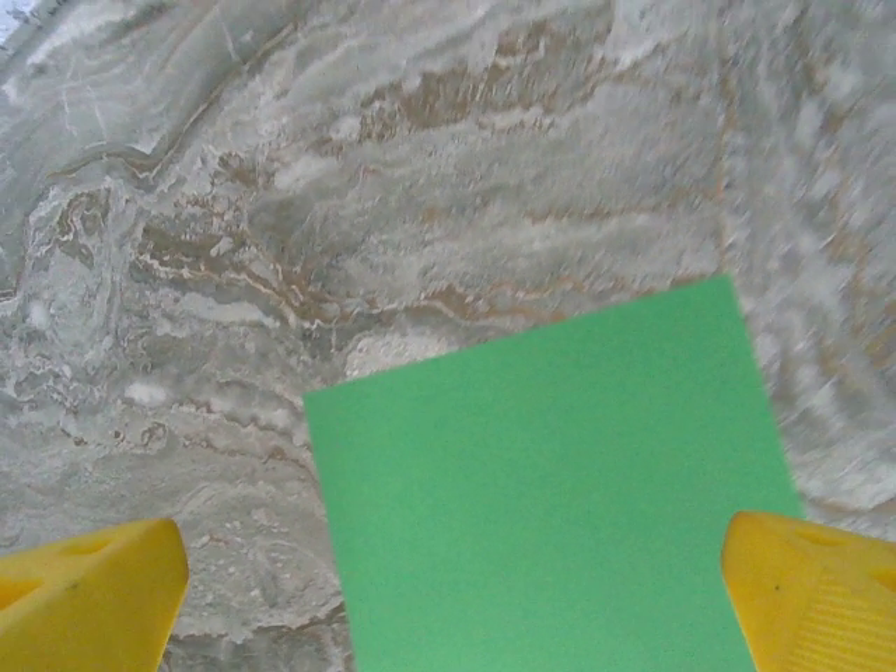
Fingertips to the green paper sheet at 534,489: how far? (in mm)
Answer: 139
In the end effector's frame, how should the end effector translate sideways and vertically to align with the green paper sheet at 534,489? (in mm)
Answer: 34 right / 81 down
